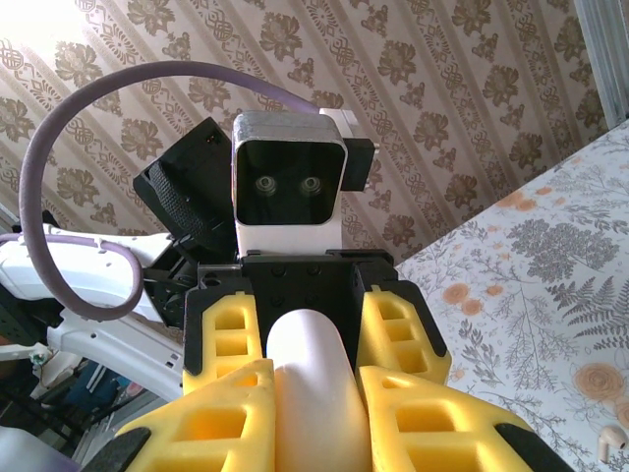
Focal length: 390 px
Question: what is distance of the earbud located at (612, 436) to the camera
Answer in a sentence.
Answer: The distance between the lens and the earbud located at (612, 436) is 33.1 cm.

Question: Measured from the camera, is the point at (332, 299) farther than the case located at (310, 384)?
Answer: Yes.

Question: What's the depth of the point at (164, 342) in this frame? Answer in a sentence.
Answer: Relative to the camera, the point at (164, 342) sits at a depth of 43.9 cm.

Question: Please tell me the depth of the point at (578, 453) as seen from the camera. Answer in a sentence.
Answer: The point at (578, 453) has a depth from the camera of 33.5 cm.

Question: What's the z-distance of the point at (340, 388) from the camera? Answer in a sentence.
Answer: Looking through the camera, the point at (340, 388) is about 8.2 cm away.

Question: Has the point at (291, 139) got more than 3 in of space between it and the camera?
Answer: Yes.

